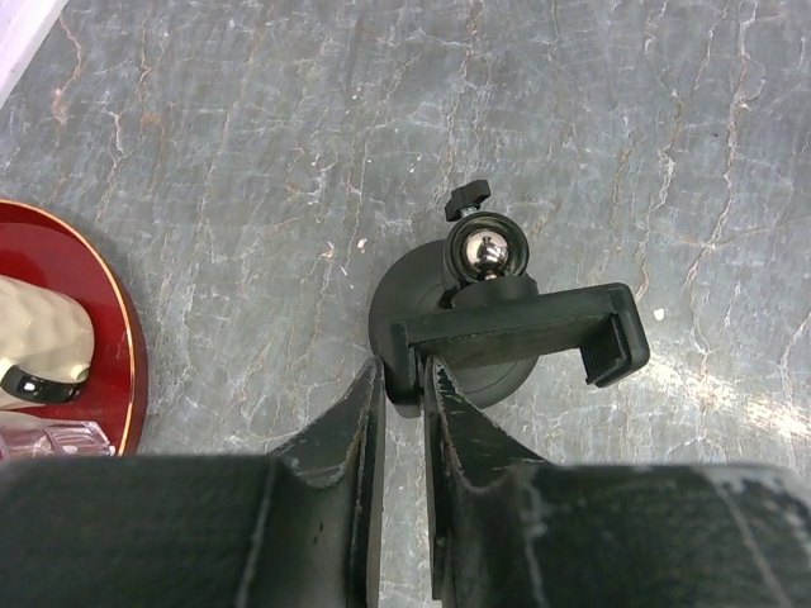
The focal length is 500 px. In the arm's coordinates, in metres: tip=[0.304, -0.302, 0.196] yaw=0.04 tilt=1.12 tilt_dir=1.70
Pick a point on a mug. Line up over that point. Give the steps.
Mug: pixel (46, 328)
Spot straight below the gripper: (407, 367)
Offset right in the picture ≈ -0.260 m
Offset up in the picture ≈ 0.042 m
Picture right, in the arm's axes = (cos(yaw), sin(yaw)) = (cos(0.04), sin(0.04)) = (0.999, 0.040)
Picture up, in the arm's axes = (-sin(yaw), cos(yaw)) = (-0.040, 0.999)
Move = offset right · picture right + offset up · picture up = -0.260 · (0.999, 0.040) + 0.042 · (-0.040, 0.999) = (-0.261, 0.032) m
Goal = tip + move = (0.304, -0.302) + (-0.261, 0.032) = (0.043, -0.270) m
Distance to move = √((-0.261)² + 0.032²) = 0.263 m
Lined up already (within 0.02 m)? 0.263 ≥ 0.02, so no
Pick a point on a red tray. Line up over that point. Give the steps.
Red tray: pixel (43, 252)
Spot straight below the gripper: (407, 367)
Offset right in the picture ≈ -0.319 m
Offset up in the picture ≈ 0.113 m
Picture right, in the arm's axes = (cos(yaw), sin(yaw)) = (cos(0.04), sin(0.04)) = (0.999, 0.040)
Picture up, in the arm's axes = (-sin(yaw), cos(yaw)) = (-0.040, 0.999)
Move = offset right · picture right + offset up · picture up = -0.319 · (0.999, 0.040) + 0.113 · (-0.040, 0.999) = (-0.323, 0.100) m
Goal = tip + move = (0.304, -0.302) + (-0.323, 0.100) = (-0.019, -0.202) m
Distance to move = √((-0.323)² + 0.100²) = 0.338 m
Lined up already (within 0.02 m)? 0.338 ≥ 0.02, so no
